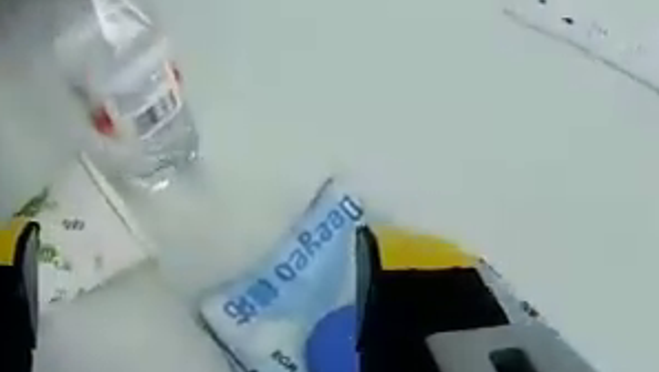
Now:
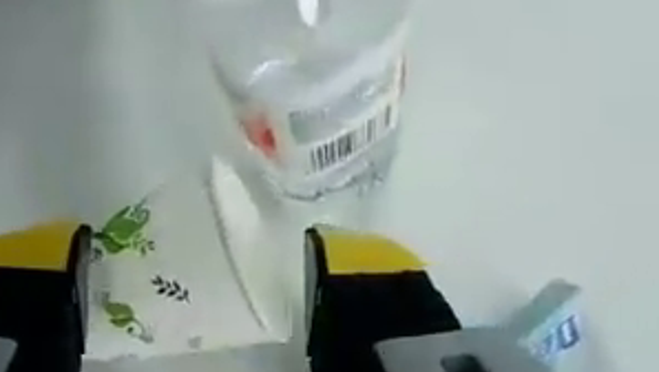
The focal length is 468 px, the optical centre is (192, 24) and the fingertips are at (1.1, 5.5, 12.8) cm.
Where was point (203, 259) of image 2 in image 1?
[90, 202]
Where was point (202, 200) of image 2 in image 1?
[81, 170]
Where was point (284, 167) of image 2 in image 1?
[119, 139]
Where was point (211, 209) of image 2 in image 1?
[88, 174]
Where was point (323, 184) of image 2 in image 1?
[149, 149]
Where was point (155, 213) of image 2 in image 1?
[52, 184]
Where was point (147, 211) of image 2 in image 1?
[48, 188]
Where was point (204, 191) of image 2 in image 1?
[81, 165]
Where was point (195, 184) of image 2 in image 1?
[75, 162]
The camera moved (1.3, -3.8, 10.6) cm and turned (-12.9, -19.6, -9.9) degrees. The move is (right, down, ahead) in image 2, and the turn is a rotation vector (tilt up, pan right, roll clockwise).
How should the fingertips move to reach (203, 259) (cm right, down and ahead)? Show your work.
In image 1: (90, 202)
Lens distortion: large, but it mostly cancels out here
Without the rotation = (90, 202) rotated by (12.9, 19.6, 9.9) degrees = (235, 81)
Shift in y = 81 - 259 = -178 px
Pixels from centre = 81 - 24 = 57 px
Depth = (focal length * move down - pixels from centre * move ahead) / shift = (468 * (-3.8) - 57 * 10.6) / (-178) = (-1778.4 - 604.2) / (-178) = -2382.6 / (-178) = 13.4 cm
Right of the camera ~ 0.4 cm
Down from the camera ~ 7.4 cm
From the fingertips = (right, down, depth) - fingertips = (0.4, 7.4, 13.4) - (1.1, 5.5, 12.8) = (-0.7, 1.9, 0.6) cm
Would the fingertips close on that exact spot? no
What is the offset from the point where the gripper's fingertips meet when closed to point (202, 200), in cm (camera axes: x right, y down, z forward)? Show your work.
In image 1: (81, 170)
Lens distortion: small
Without the rotation = (81, 170) rotated by (12.9, 19.6, 9.9) degrees = (231, 51)
Shift in y = 51 - 200 = -149 px
Pixels from centre = 51 - 24 = 27 px
Depth = (focal length * move down - pixels from centre * move ahead) / shift = (468 * (-3.8) - 27 * 10.6) / (-149) = (-1778.4 - 286.2) / (-149) = -2064.6 / (-149) = 13.9 cm
Right of the camera ~ 0.3 cm
Down from the camera ~ 5.5 cm
From the fingertips = (right, down, depth) - fingertips = (0.3, 5.5, 13.9) - (1.1, 5.5, 12.8) = (-0.8, 0.0, 1.1) cm
Would the fingertips close on that exact spot? maybe
